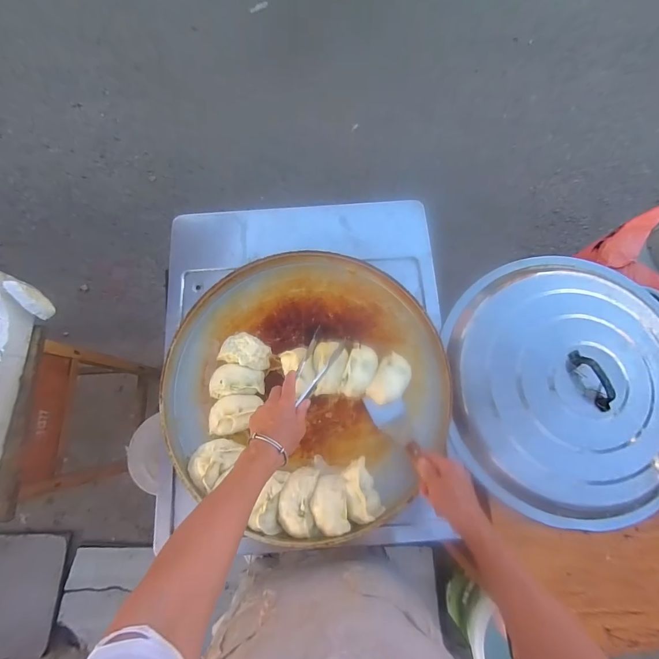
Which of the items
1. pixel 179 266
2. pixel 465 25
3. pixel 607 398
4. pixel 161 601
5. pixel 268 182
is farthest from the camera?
pixel 465 25

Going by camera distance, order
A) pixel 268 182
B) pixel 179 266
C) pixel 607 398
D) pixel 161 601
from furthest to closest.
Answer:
pixel 268 182 → pixel 179 266 → pixel 607 398 → pixel 161 601

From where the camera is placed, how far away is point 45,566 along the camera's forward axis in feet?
4.10

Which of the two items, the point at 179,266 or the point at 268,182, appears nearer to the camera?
the point at 179,266

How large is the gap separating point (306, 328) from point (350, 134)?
150.5cm

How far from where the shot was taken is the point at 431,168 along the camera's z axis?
172.0cm

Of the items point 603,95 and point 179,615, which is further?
point 603,95

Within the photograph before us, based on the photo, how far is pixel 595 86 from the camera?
173.1 centimetres

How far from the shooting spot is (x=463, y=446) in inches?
27.04

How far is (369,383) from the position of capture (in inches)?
26.32

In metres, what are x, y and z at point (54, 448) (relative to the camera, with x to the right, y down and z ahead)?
(-0.708, 0.307, 0.874)

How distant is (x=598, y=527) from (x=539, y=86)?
2169 mm

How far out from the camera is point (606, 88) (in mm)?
1702

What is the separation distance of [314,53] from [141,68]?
0.92 metres

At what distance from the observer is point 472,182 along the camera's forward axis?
1652mm

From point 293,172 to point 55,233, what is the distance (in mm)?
1165

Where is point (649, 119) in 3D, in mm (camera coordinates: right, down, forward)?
(1487, -975, 1577)

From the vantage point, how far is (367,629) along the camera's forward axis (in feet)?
1.24

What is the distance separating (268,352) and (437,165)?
150.8cm

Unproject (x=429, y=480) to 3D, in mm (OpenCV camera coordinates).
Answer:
(152, 232, 519)

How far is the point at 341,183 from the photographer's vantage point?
5.632ft

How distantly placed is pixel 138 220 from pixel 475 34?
6.741 ft

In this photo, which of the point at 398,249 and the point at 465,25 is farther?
the point at 465,25
